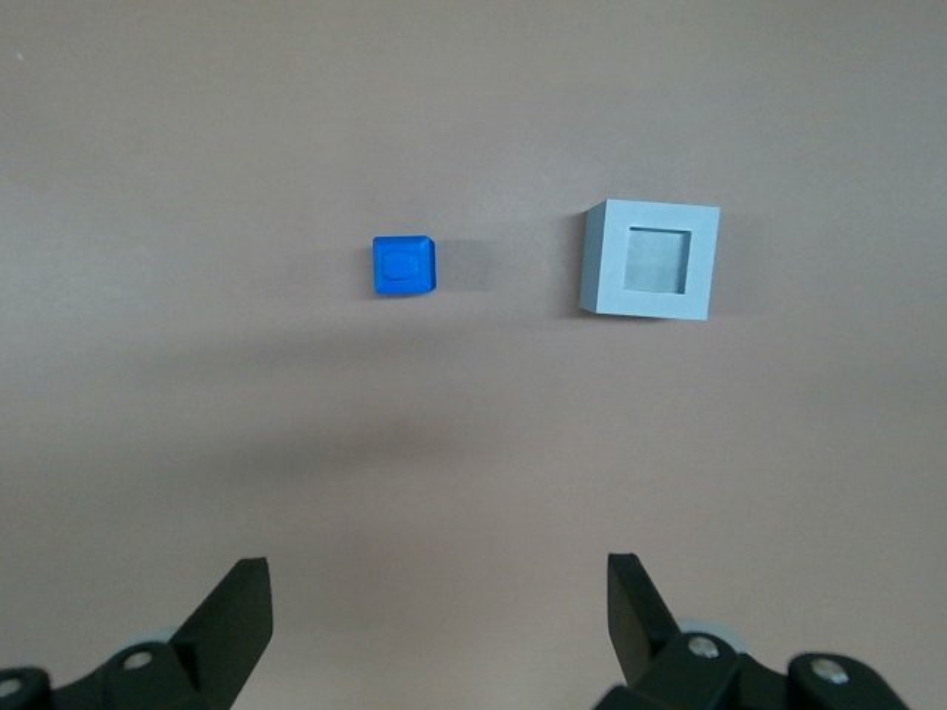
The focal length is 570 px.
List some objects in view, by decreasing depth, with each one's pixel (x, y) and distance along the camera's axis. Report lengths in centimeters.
light blue square block: [641, 258], 46.3 cm
small blue cube: [404, 265], 45.1 cm

